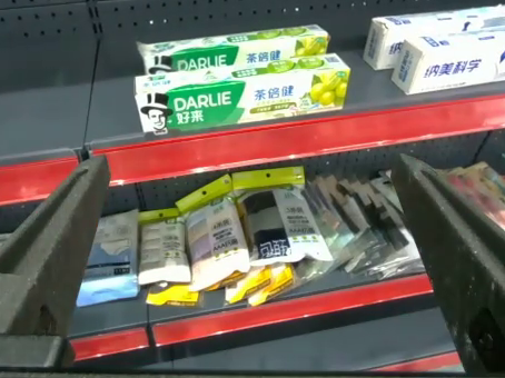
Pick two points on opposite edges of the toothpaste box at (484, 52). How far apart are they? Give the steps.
Actual size ≈ 6.3 cm
Edges: (482, 31), (489, 82)
Size in the image = sqrt((489 - 482)^2 + (82 - 31)^2) = 51 px
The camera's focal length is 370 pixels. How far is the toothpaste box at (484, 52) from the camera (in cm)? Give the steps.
Depth = focal length * actual size / size in the image = 370 * 6.3 / 51 = 45.7 cm
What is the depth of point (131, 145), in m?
0.390
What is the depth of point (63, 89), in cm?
48.0
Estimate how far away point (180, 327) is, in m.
0.694
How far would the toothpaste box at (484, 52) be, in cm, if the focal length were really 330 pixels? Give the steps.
Depth = focal length * actual size / size in the image = 330 * 6.3 / 51 = 40.8 cm
